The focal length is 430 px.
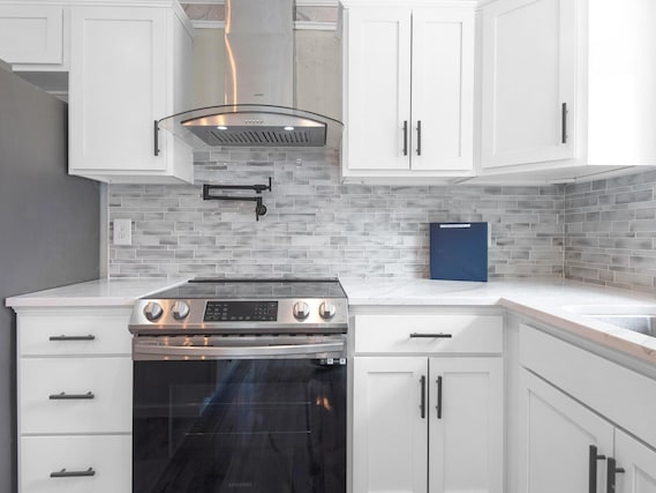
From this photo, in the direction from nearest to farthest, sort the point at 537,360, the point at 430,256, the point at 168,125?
the point at 537,360 → the point at 168,125 → the point at 430,256

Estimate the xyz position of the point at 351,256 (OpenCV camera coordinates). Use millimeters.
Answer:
(126, 57, 2301)

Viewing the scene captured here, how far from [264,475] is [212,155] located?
1.55 meters

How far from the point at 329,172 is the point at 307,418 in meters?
1.26

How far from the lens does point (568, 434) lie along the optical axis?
1.20m

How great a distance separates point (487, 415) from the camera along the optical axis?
164 cm

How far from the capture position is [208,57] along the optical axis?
88.4 inches

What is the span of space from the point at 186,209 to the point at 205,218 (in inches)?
4.5

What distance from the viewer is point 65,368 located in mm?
1619

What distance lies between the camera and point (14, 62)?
1.94 meters

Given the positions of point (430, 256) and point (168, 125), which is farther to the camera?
point (430, 256)

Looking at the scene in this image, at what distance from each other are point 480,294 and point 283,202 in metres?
1.13

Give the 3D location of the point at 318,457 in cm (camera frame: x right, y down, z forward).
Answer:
(-3, 78, 158)

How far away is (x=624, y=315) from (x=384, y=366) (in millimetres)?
836

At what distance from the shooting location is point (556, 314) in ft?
4.09

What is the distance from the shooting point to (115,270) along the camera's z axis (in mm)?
2288

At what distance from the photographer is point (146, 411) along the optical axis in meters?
1.57

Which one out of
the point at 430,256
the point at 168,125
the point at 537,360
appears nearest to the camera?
the point at 537,360

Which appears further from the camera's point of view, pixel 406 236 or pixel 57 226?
pixel 406 236

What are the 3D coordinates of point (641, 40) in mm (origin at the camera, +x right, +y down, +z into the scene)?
(1179, -771, 1584)

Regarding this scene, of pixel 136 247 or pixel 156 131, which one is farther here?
pixel 136 247

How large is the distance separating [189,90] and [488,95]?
4.74 feet

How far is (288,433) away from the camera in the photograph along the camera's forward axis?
5.18 ft
